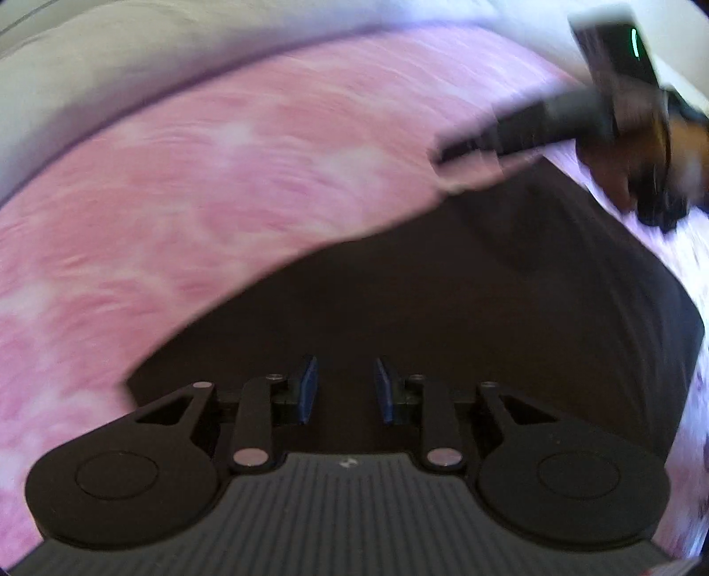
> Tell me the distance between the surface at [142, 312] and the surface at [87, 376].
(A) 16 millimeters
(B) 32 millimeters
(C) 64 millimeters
(C)
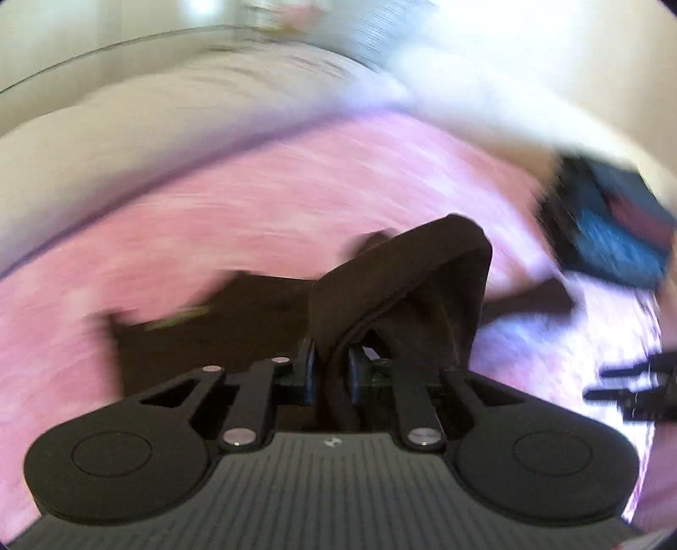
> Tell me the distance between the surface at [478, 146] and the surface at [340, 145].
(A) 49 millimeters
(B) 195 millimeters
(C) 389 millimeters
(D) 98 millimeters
(C)
